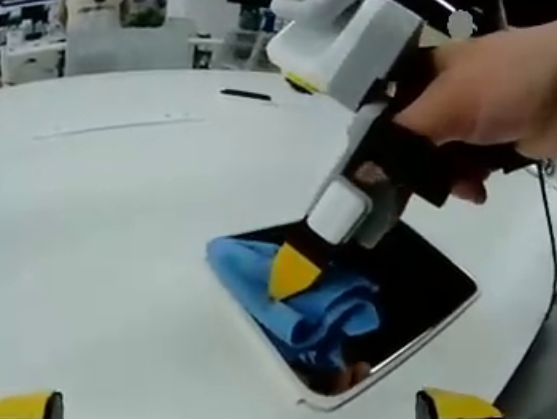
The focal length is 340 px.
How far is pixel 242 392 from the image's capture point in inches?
7.10

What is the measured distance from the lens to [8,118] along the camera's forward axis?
0.62 m

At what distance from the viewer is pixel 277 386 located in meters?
0.19

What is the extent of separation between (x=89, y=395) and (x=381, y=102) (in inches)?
8.86

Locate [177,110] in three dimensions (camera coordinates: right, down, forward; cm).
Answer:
(-21.6, -22.4, 70.2)

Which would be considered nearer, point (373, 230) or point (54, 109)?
point (373, 230)

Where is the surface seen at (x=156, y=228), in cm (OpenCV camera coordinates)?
(-11.9, 1.7, 31.7)

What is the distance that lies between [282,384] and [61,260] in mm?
215

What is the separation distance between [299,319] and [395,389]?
0.09 meters

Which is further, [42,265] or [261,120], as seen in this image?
[261,120]

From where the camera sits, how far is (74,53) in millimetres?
1045

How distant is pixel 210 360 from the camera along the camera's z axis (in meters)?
0.20

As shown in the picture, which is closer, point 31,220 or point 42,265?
point 42,265

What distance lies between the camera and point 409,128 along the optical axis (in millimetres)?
148

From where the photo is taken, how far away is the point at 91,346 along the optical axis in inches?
7.25

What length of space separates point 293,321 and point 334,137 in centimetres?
58.8

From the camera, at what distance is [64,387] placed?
151mm

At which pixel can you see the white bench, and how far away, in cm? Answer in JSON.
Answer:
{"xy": [32, 247], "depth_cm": 25.6}
